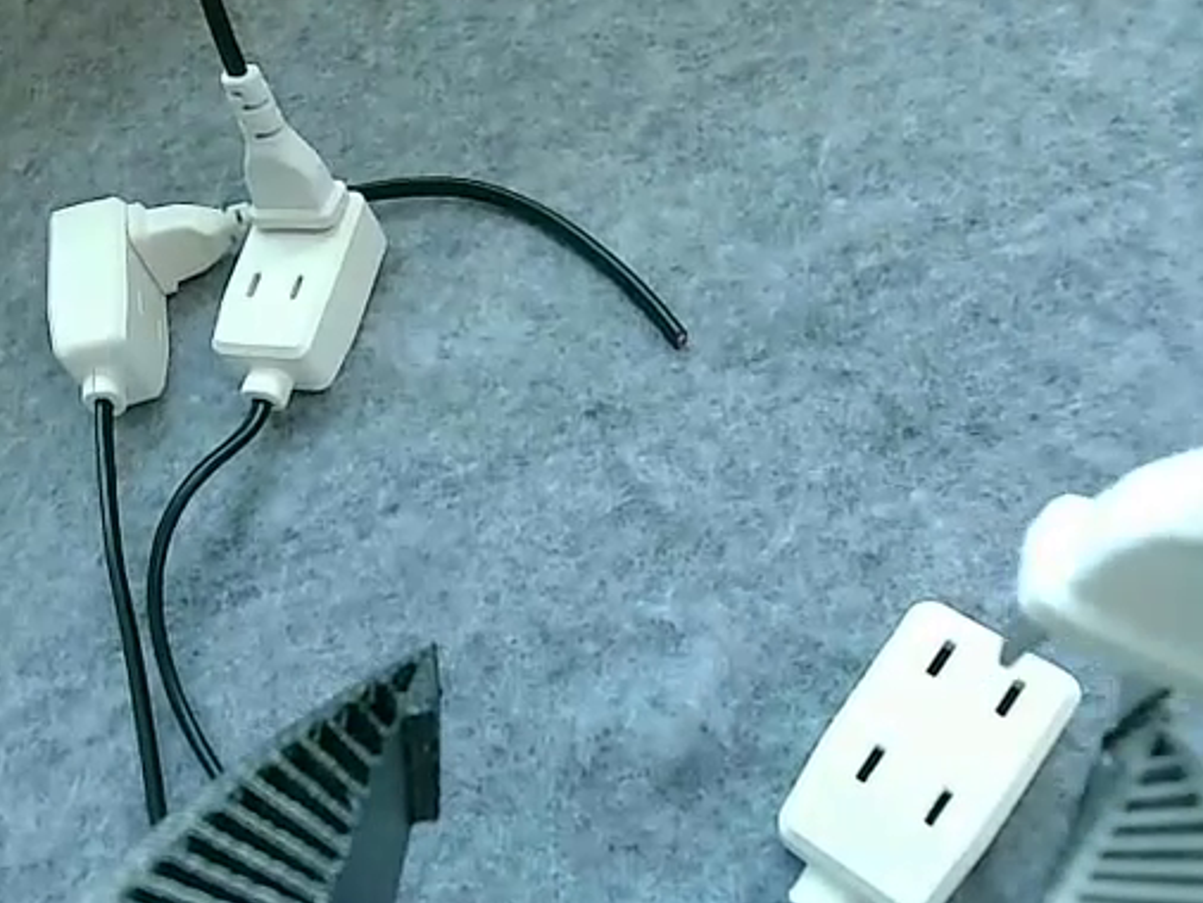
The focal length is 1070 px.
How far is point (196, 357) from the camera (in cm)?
28.2
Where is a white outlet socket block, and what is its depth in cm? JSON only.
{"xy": [923, 766], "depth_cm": 17.5}
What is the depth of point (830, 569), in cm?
21.1
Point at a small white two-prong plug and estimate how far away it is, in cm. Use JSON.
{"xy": [1151, 566], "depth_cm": 9.0}
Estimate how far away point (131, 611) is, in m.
0.247
